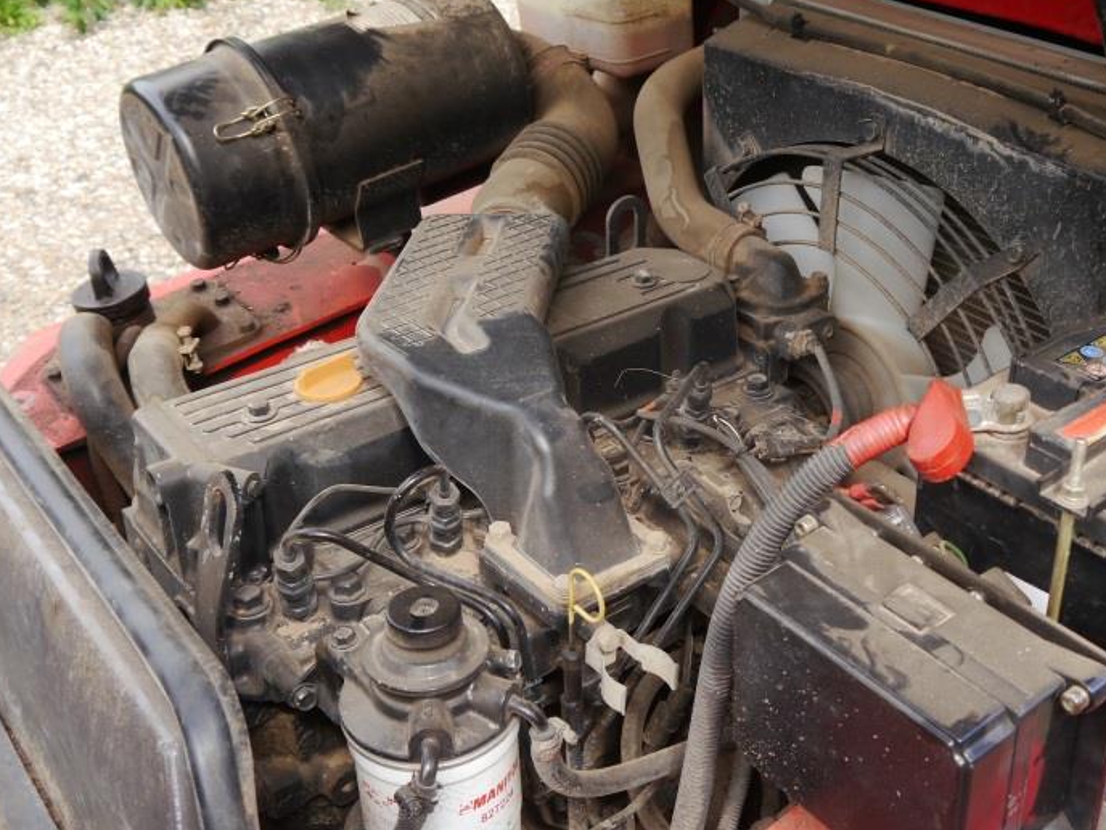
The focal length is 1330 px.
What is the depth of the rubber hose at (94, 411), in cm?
110.3
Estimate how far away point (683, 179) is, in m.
1.132
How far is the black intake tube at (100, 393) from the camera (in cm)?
110.3
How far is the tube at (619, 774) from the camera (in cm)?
71.1
